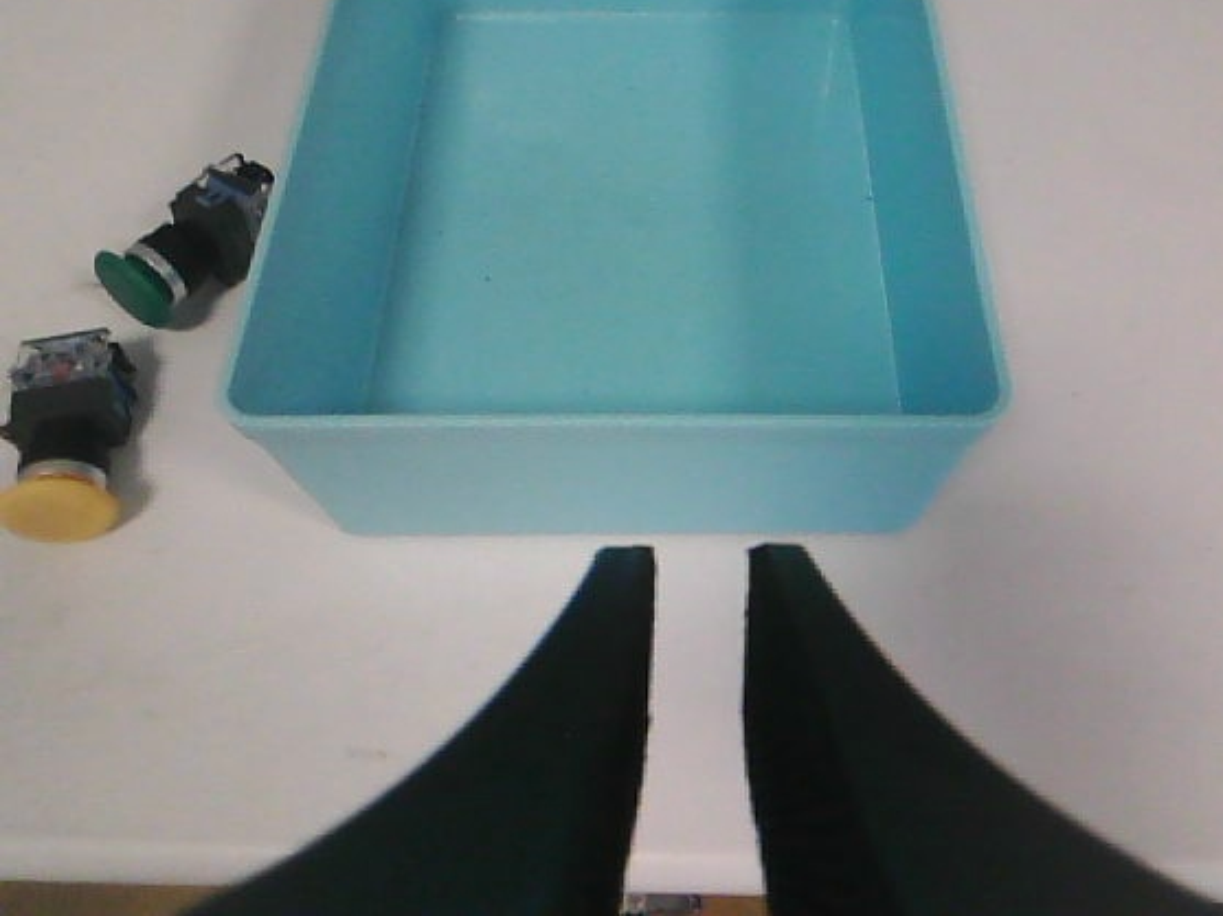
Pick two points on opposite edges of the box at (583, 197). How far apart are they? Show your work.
True size ~ 23.2 cm
Edge pixels: (277, 197), (967, 197)
Size in the image = 967 - 277 = 690 px
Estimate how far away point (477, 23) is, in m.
0.55
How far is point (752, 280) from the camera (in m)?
0.47
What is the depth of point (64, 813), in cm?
35.2
